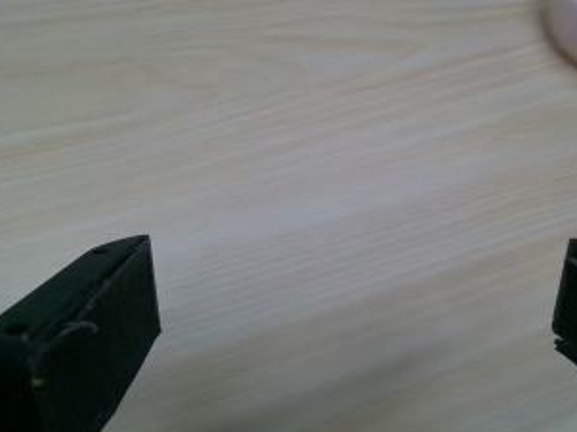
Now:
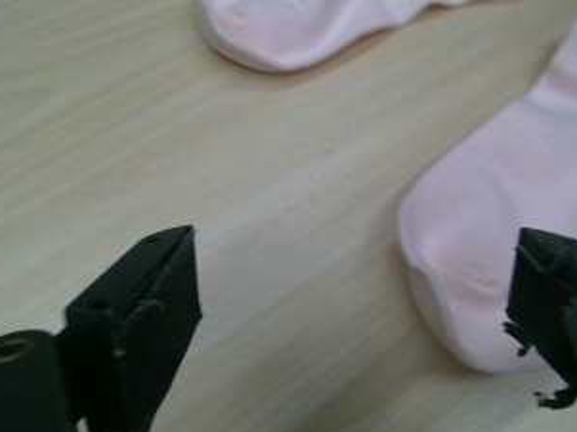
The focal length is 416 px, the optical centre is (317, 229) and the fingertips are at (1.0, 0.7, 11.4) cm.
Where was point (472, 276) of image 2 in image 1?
out of view
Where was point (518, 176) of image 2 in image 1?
out of view
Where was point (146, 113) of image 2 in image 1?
[506, 88]
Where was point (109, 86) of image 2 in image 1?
[471, 56]
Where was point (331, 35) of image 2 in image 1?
out of view
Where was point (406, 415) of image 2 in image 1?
out of view
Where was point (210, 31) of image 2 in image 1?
[574, 28]
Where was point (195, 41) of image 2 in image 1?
[541, 37]
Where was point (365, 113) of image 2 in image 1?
out of view
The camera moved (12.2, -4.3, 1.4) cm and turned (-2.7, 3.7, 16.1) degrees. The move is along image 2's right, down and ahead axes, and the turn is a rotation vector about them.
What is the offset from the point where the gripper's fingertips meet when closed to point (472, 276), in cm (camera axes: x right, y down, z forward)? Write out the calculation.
Match in image 1: out of view, so can't triangulate
Estimated depth ≈ 13.9 cm
Right of the camera = (x - centre x) × depth / focal length = (472 - 317) × 13.9 / 416 = 5.2 cm
Down from the camera = (y - centre y) × depth / focal length = (276 - 229) × 13.9 / 416 = 1.6 cm
Offset = (right, down, depth) - fingertips = (5.2, 1.6, 13.9) - (1.0, 0.7, 11.4) = (4.2, 0.9, 2.5) cm
Would closing now pinch that exact spot? no
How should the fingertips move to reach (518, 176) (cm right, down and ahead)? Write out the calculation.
Match in image 1: out of view, so can't triangulate
Estimated depth ≈ 16.5 cm
Right of the camera = (x - centre x) × depth / focal length = (518 - 317) × 16.5 / 416 = 8.0 cm
Down from the camera = (y - centre y) × depth / focal length = (176 - 229) × 16.5 / 416 = -2.1 cm
Offset = (right, down, depth) - fingertips = (8.0, -2.1, 16.5) - (1.0, 0.7, 11.4) = (7.0, -2.8, 5.1) cm
Would closing now pinch that exact spot? no
